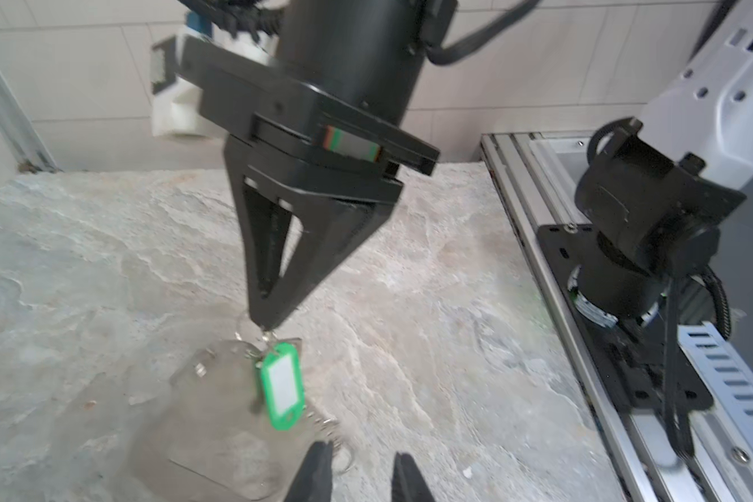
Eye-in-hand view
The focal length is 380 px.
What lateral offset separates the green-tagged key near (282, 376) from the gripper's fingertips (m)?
0.038 to the left
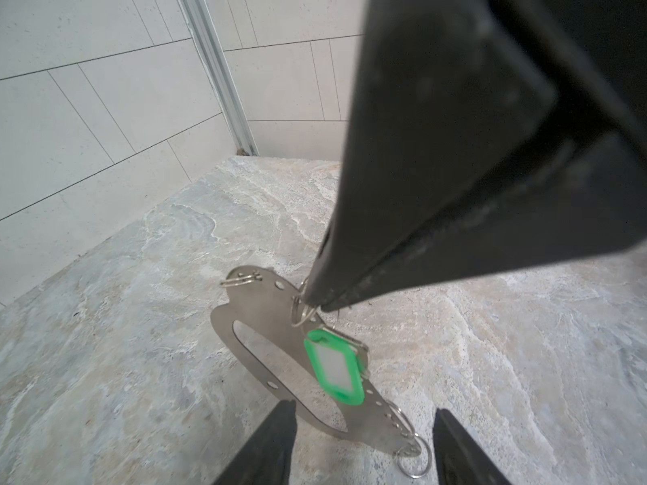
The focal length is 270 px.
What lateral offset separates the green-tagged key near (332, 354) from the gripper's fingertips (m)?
0.011 to the left
